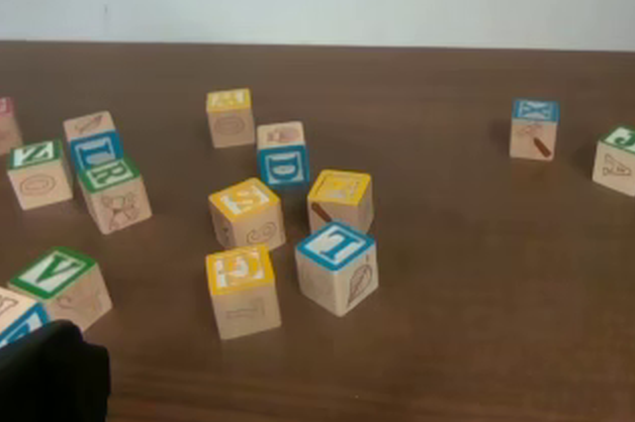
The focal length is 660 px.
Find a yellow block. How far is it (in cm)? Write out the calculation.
Location: (241, 269)
Endpoints: (209, 275), (270, 262)
Apparent size = sqrt((270 - 209)^2 + (275 - 262)^2) = 62 px
Physical size ≈ 3.0 cm
Distance from the camera = focal length * physical size / apparent size = 660 * 3.0 / 62 = 31.9 cm
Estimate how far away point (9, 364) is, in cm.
7.5
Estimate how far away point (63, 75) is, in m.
0.590
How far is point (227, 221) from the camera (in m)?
0.356
